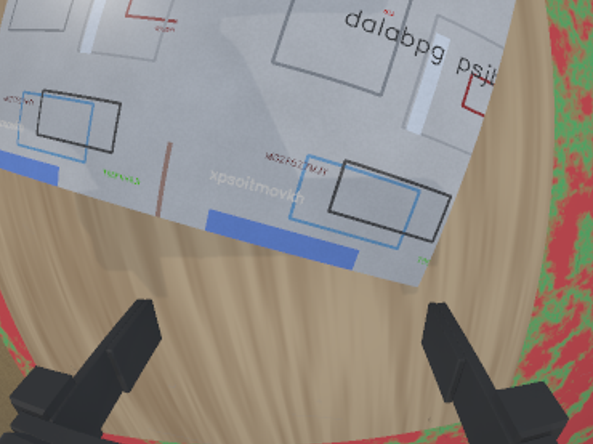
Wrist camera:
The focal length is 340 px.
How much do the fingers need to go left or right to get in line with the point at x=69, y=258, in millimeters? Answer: 95 mm left.
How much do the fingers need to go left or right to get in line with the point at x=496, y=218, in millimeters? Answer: 78 mm right.
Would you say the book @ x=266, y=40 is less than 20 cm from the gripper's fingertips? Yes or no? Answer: Yes.
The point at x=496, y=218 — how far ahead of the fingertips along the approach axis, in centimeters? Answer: 2.3 cm.
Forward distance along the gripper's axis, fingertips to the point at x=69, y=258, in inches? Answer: 0.7 in.
